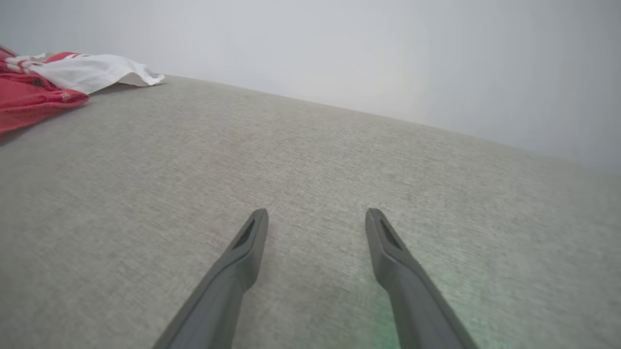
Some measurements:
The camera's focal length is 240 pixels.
In the real scene, the spot at (118, 153) and the spot at (132, 143) are separated by 16 mm, point to point.
The depth of the spot at (187, 235) is 123 mm.
The distance between the lens and the spot at (132, 143) is 193 mm.
